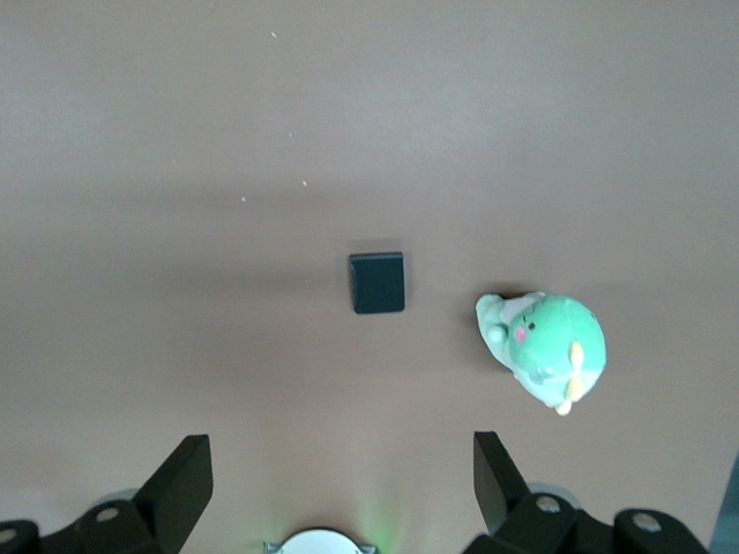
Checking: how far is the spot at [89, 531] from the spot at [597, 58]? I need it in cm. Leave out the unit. 65
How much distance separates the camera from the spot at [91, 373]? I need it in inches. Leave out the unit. 26
